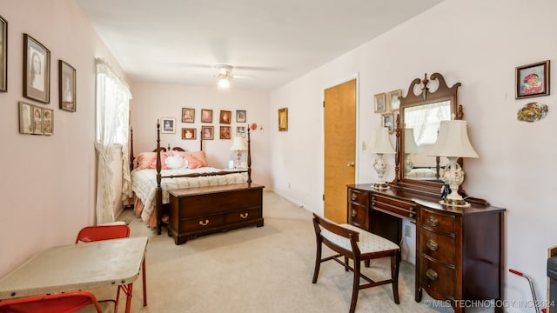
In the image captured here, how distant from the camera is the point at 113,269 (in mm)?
1375

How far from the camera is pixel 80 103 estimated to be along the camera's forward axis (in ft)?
8.19

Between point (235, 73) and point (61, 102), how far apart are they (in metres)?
3.00

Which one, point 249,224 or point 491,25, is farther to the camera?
point 249,224

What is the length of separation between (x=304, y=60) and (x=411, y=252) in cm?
291

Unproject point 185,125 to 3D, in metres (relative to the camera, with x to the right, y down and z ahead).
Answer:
(-1.99, -0.66, 5.77)

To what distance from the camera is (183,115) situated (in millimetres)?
5730

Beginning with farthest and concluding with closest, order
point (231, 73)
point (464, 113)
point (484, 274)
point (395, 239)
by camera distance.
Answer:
point (231, 73) > point (395, 239) > point (464, 113) > point (484, 274)

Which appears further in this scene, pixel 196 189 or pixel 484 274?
pixel 196 189

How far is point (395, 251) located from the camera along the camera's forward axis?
81.0 inches

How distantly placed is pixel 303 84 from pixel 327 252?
3.06m

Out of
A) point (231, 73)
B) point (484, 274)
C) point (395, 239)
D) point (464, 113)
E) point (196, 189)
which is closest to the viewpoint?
point (484, 274)

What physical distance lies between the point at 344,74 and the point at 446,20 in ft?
5.00

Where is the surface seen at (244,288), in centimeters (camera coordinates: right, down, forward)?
(-29, 112, 229)

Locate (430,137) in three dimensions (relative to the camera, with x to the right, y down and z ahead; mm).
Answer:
(1399, -172, 2475)

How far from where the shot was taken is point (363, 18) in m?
2.67

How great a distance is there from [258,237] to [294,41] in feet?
8.23

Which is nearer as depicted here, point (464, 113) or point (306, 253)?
point (464, 113)

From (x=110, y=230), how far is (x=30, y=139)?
32.3 inches

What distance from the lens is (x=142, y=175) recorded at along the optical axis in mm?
4289

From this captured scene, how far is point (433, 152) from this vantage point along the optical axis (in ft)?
6.88

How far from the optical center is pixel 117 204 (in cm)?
427

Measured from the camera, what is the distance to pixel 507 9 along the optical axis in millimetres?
1919
